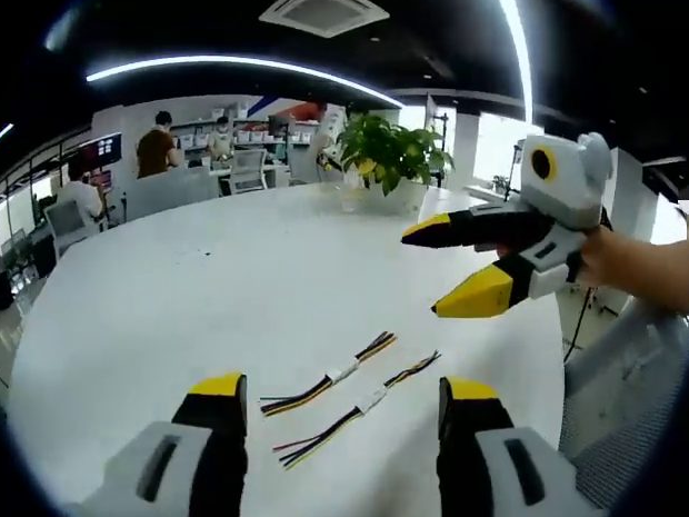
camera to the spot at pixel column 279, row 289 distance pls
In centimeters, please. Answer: 31.9 centimeters.
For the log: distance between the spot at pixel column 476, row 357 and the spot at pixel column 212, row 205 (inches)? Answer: 37.1 inches.
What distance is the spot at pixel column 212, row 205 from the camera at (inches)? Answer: 31.6 inches.
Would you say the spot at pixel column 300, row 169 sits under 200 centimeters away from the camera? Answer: Nope.
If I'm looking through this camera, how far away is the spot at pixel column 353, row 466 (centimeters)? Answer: 11.8 centimeters.
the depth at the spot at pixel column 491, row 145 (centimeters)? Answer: 391.1 centimeters.
